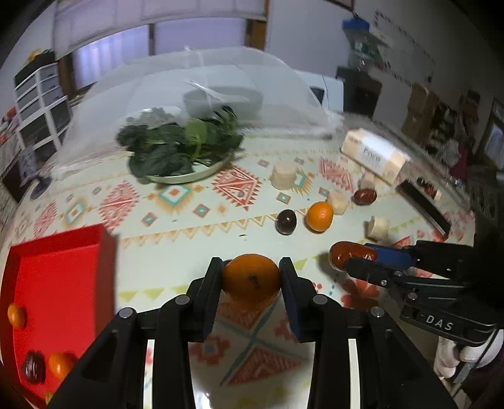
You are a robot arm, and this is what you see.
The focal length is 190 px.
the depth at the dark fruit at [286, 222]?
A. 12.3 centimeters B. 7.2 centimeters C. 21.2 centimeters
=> C
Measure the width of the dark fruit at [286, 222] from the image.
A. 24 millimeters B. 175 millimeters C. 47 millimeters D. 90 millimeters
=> A
